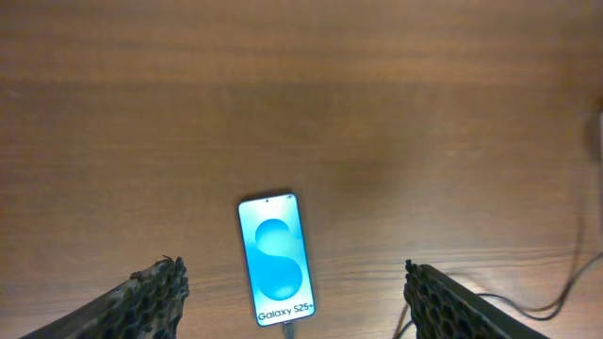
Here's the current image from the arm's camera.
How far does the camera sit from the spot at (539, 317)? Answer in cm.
Around 44.8 cm
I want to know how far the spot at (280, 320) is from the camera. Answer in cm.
Around 38.0 cm
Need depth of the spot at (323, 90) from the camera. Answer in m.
Around 0.403 m
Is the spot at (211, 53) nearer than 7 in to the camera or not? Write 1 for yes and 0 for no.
0
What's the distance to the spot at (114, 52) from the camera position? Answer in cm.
Around 36.3 cm
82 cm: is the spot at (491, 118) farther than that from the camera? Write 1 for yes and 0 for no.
0
